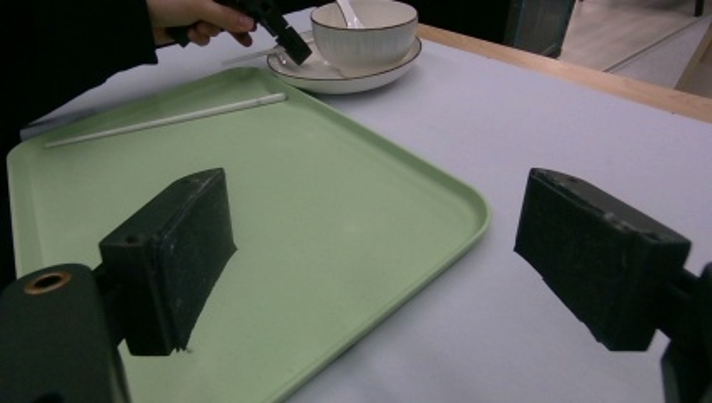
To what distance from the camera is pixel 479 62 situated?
45.5cm

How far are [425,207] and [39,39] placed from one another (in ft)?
1.224

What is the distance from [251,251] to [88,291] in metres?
0.183

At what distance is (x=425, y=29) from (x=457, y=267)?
1.674 ft

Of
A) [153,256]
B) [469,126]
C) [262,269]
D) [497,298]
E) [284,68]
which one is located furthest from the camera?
[284,68]

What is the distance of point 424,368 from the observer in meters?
0.177

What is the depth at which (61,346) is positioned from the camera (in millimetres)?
49

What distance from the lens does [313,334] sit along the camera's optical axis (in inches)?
7.58

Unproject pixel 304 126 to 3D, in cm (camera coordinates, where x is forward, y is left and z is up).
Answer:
(35.7, 4.9, 7.3)

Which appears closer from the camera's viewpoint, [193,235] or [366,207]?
[193,235]

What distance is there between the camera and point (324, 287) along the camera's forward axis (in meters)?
0.215

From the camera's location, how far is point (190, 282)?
7.9 cm

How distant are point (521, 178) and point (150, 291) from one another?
27.2 centimetres

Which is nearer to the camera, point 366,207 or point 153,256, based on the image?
point 153,256

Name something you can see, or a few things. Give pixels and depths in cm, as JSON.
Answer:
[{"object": "bowl", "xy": [365, 31], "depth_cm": 36.2}, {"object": "tray", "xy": [403, 177], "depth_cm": 28.6}]

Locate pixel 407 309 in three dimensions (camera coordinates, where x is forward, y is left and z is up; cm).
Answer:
(20.2, -2.9, -6.0)

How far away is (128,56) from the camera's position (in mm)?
372

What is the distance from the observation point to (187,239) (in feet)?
0.255
